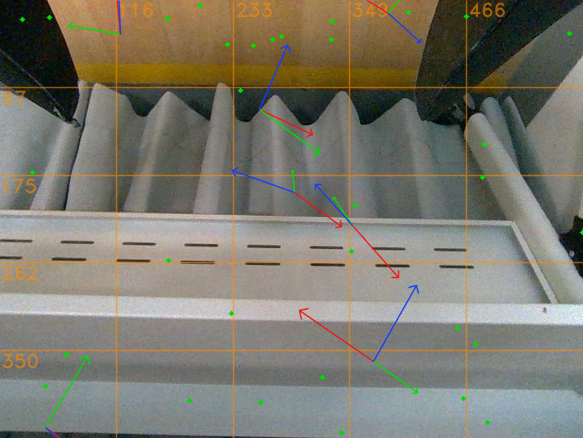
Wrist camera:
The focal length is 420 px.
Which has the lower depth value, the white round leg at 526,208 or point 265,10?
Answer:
the white round leg at 526,208
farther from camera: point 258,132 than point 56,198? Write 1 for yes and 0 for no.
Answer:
1
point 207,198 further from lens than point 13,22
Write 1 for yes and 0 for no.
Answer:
1
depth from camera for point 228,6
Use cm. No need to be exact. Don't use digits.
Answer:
sixty-eight centimetres
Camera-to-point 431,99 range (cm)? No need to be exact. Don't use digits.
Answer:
nine centimetres
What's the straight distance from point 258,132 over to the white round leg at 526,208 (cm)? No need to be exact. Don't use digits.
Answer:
forty-seven centimetres
